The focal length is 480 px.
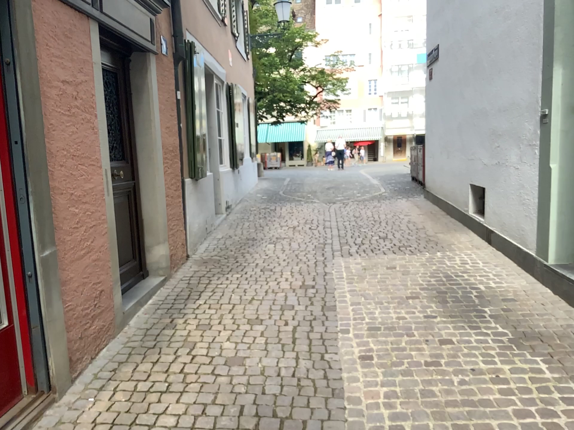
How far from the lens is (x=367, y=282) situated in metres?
4.27

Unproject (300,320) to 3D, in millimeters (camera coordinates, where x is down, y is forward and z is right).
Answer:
(768, 3514, 133)

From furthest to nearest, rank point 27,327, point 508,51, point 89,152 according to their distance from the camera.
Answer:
point 508,51, point 89,152, point 27,327

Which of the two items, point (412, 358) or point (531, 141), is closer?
point (412, 358)

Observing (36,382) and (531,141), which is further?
(531,141)

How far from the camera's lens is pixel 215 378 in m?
2.72

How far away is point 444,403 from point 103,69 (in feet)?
9.42

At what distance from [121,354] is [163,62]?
272 cm

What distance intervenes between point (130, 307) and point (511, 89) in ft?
13.0

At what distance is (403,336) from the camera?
3.16 meters

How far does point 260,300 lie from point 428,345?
56.7 inches

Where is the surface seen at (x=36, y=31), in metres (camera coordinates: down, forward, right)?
(-0.93, 2.43, -1.25)

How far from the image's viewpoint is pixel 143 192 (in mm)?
4266

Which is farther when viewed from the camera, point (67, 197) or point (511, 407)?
point (67, 197)

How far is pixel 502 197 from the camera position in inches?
192

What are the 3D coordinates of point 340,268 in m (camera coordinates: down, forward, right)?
(0.53, 4.72, 0.58)

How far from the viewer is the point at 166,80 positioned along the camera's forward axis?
455cm

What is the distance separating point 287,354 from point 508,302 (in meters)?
1.78

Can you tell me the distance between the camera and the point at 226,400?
2.50 metres

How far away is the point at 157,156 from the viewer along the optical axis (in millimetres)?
4395

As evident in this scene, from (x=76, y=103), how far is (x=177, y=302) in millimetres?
1773

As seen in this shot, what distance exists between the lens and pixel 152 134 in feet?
14.2

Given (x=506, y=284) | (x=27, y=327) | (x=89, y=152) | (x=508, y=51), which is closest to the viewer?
(x=27, y=327)
